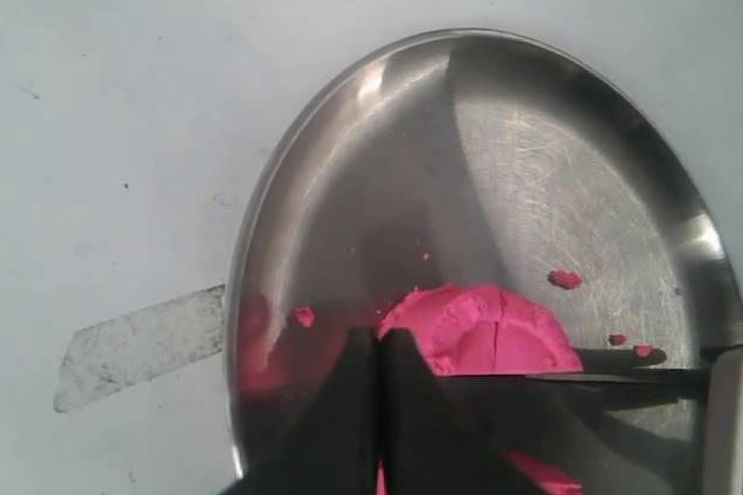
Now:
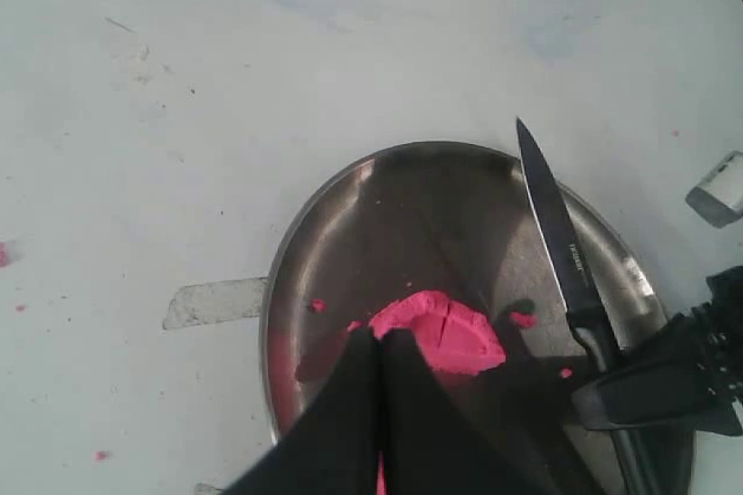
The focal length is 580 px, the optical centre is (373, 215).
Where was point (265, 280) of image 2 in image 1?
[219, 289]
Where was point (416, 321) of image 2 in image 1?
[464, 341]
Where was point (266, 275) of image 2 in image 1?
[223, 279]
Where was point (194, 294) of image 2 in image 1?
[102, 340]
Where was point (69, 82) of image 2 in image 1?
out of view
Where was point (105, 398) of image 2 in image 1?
out of view
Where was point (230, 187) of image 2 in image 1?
[136, 135]
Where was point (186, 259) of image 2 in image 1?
[77, 279]
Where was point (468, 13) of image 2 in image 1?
out of view
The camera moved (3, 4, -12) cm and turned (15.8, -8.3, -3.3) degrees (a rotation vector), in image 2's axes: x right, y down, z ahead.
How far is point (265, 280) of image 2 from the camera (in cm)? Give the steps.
In image 1: (219, 289)
Lens distortion: small
With the camera's turn undone = (219, 289) rotated by (-15.8, 8.3, 3.3) degrees = (290, 450)
Shift in y = 450 − 280 = 170 px
Pixels from centre = 450 − 215 = 235 px
Depth = (focal length × move down − pixels from centre × move ahead) ÷ shift = (580 × 4 − 235 × (-12)) ÷ 170 = (2320 − (-2820)) ÷ 170 = 5140 ÷ 170 = 30.2 cm
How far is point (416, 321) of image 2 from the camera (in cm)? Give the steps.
In image 1: (464, 341)
Lens distortion: small
With the camera's turn undone = (464, 341) rotated by (-15.8, 8.3, 3.3) degrees = (555, 541)
Shift in y = 541 − 321 = 220 px
Pixels from centre = 541 − 215 = 326 px
Depth = (focal length × move down − pixels from centre × move ahead) ÷ shift = (580 × 4 − 326 × (-12)) ÷ 220 = (2320 − (-3912)) ÷ 220 = 6232 ÷ 220 = 28.3 cm
